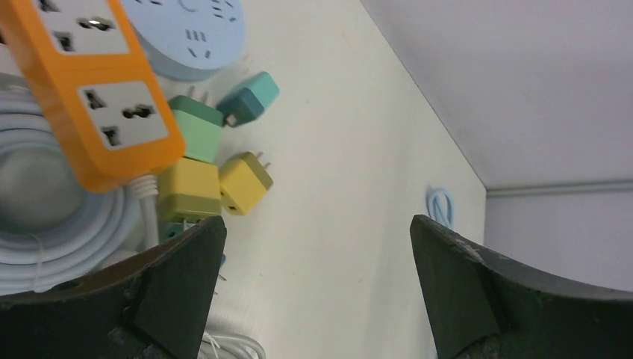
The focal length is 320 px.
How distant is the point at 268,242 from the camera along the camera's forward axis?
1.068ft

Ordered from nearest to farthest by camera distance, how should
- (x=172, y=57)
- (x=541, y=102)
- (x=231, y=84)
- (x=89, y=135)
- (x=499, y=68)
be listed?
(x=89, y=135), (x=172, y=57), (x=231, y=84), (x=499, y=68), (x=541, y=102)

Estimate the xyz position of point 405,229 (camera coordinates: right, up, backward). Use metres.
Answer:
(0.141, -0.081, -0.540)

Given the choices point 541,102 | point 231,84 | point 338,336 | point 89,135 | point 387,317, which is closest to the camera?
point 89,135

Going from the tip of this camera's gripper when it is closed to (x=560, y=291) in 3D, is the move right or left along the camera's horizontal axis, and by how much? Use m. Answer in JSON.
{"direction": "right", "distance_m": 0.049}

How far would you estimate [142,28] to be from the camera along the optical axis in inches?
8.80

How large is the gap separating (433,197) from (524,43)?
292 mm

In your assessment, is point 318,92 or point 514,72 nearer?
point 318,92

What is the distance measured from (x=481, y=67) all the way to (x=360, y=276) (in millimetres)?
432

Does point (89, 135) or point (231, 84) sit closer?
point (89, 135)

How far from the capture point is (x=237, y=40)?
0.939 ft

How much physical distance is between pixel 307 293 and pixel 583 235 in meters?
0.780

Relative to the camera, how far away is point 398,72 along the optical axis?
1.882ft

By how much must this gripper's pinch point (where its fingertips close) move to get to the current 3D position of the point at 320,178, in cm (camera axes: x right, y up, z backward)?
(0.1, 2.1, -24.5)

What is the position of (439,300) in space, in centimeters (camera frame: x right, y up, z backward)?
(4.1, -4.2, -11.2)

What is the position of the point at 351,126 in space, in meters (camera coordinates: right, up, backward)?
(0.042, 0.076, -0.453)

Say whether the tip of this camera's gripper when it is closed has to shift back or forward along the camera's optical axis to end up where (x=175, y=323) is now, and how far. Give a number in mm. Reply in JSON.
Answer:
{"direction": "back", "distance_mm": 52}

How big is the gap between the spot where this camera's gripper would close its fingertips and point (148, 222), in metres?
0.105

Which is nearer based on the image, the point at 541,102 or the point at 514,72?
the point at 514,72

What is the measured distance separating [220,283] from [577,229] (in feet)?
2.918

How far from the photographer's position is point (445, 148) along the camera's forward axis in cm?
71.0

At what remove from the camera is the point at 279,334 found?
0.326 metres

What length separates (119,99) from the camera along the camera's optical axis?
6.55 inches

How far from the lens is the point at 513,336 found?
0.070 metres

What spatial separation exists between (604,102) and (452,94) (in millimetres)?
265

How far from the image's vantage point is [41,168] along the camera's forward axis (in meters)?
0.198

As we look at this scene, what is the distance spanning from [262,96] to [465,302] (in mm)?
242
